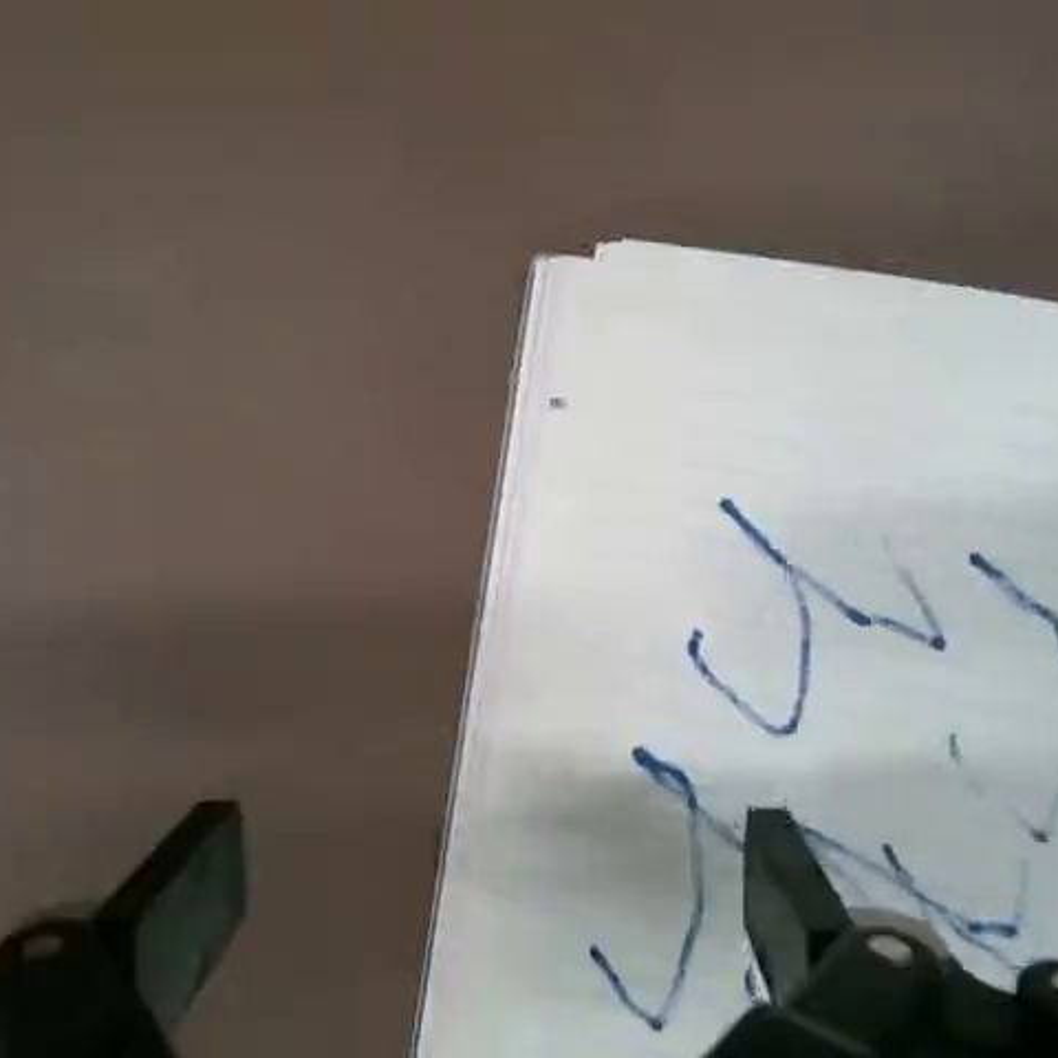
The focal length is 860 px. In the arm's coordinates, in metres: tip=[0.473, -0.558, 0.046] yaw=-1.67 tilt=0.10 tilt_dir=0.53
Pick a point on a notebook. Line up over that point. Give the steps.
Notebook: pixel (865, 552)
Going straight down, the gripper lands at: (524, 746)
Offset right in the picture ~ 0.077 m
Offset up in the picture ~ 0.047 m
Picture right, in the arm's axes = (cos(yaw), sin(yaw)) = (cos(-1.67), sin(-1.67)) = (-0.099, -0.995)
Picture up, in the arm's axes = (-sin(yaw), cos(yaw)) = (0.995, -0.099)
Move = offset right * picture right + offset up * picture up = 0.077 * (-0.099, -0.995) + 0.047 * (0.995, -0.099) = (0.039, -0.081) m
New position = tip + move = (0.473, -0.558) + (0.039, -0.081) = (0.512, -0.639) m
Length of the move = sqrt(0.039**2 + (-0.081)**2) = 0.090 m
Already lined up (within 0.02 m)? 0.090 >= 0.02, so no
